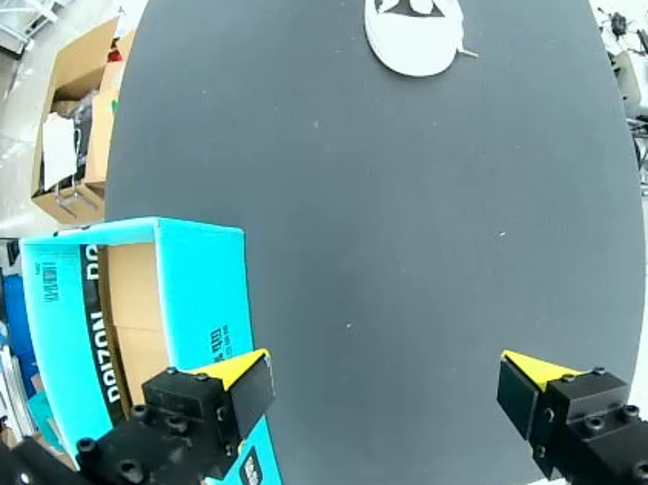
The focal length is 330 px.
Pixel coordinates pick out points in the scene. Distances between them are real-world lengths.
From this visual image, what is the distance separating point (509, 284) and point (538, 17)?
1.141ft

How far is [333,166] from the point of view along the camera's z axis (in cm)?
31.4

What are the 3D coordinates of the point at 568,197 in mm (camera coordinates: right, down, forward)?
(261, -51, 275)

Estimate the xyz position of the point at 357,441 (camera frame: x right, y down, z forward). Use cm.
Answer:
(2.7, 22.4, 31.5)

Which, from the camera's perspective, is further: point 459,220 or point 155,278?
point 155,278

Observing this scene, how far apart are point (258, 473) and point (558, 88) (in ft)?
1.785

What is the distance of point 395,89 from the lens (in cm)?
30.4

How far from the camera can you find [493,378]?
0.291 m

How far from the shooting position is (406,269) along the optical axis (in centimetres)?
30.5

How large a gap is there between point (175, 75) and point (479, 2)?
1.285ft

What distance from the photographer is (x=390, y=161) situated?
30.6 centimetres

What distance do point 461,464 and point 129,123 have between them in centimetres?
59.9

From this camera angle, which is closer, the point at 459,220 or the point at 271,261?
the point at 459,220

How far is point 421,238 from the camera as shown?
30.2cm

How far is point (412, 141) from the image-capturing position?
0.991 ft

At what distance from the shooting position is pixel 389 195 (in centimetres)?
30.6

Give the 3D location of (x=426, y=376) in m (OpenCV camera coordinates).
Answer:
(0.101, 0.140, 0.303)

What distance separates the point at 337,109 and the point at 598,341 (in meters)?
0.403

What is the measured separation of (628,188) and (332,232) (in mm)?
364

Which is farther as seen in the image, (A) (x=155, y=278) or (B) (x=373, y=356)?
(A) (x=155, y=278)

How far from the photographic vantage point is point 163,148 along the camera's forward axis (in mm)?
348
